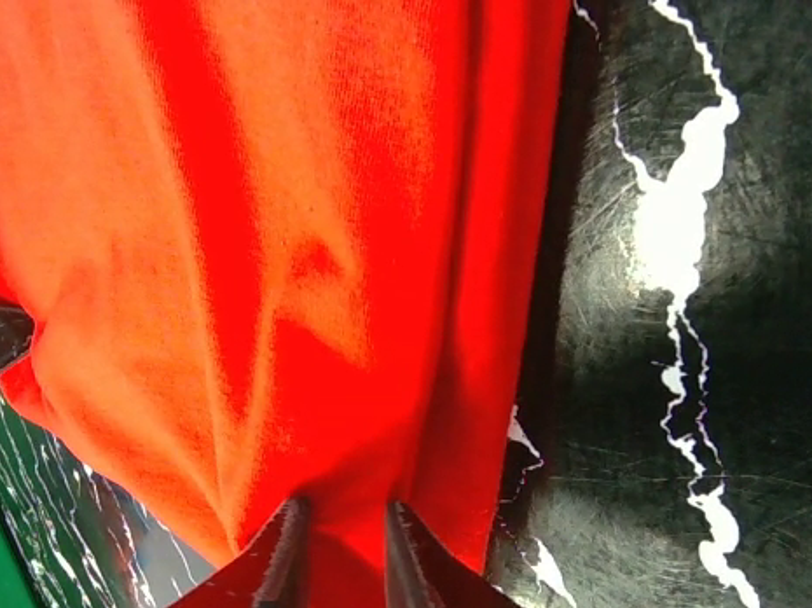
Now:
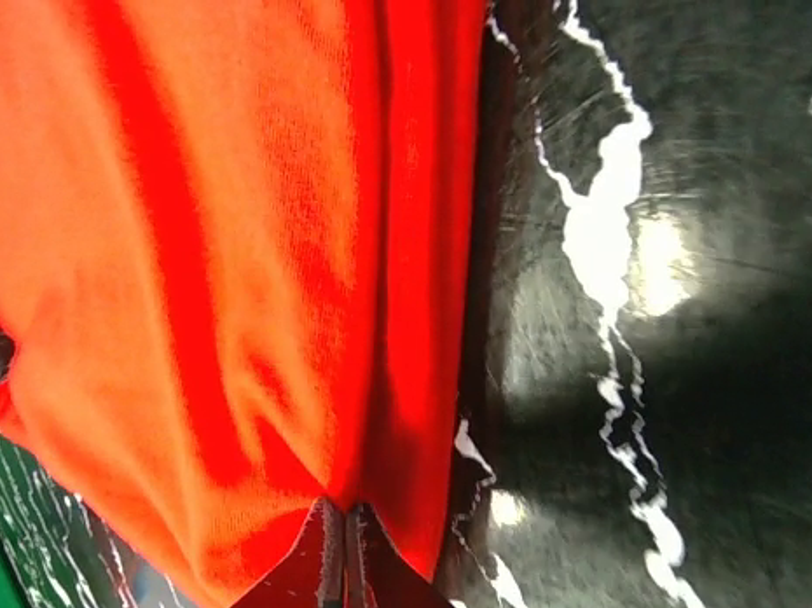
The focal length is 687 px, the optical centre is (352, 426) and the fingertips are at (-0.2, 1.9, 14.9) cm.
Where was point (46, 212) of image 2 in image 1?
[74, 181]
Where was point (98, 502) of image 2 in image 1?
[127, 479]
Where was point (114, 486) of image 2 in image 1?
[148, 464]
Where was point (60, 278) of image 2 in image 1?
[92, 251]
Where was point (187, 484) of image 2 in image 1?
[222, 461]
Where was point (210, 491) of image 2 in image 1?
[248, 468]
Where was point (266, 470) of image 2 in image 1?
[313, 447]
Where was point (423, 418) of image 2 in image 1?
[485, 397]
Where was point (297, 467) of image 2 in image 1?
[348, 443]
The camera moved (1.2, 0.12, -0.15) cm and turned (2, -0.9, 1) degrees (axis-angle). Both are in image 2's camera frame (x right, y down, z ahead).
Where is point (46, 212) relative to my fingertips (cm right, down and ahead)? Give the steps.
Match in image 1: (74, 181)
Lens distortion: small
With the camera's turn undone = (74, 181) rotated by (-2, 0.9, -1) degrees = (86, 214)
Disparity in x = 86 - 46 = 40 px
Pixels from centre = 86 - 352 = -266 px
Depth = (focal length · move right - pixels from centre · move ahead) / disparity = (687 · 1.2 - (-266) · (-0.15)) / 40 = (824.4 - 39.9) / 40 = 784.5 / 40 = 19.6 cm
Right of the camera = (x - centre x) · depth / focal length = (46 - 352) · 19.6 / 687 = -8.7 cm
Down from the camera = (y - centre y) · depth / focal length = (212 - 426) · 19.6 / 687 = -6.1 cm
From the fingertips = (right, down, depth) - fingertips = (-8.7, -6.1, 19.6) - (-0.2, 1.9, 14.9) = (-8.5, -8.0, 4.7) cm
Between the fingers? no
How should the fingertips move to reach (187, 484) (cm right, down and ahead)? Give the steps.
Match in image 1: (222, 461)
Lens distortion: small
With the camera's turn undone = (222, 461) rotated by (-2, 0.9, -1) degrees = (234, 487)
Disparity in x = 234 - 187 = 47 px
Pixels from centre = 234 - 352 = -118 px
Depth = (focal length · move right - pixels from centre · move ahead) / disparity = (687 · 1.2 - (-118) · (-0.15)) / 47 = (824.4 - 17.7) / 47 = 806.7 / 47 = 17.2 cm
Right of the camera = (x - centre x) · depth / focal length = (187 - 352) · 17.2 / 687 = -4.1 cm
Down from the camera = (y - centre y) · depth / focal length = (484 - 426) · 17.2 / 687 = 1.5 cm
From the fingertips = (right, down, depth) - fingertips = (-4.1, 1.5, 17.2) - (-0.2, 1.9, 14.9) = (-3.9, -0.4, 2.3) cm
Between the fingers? no
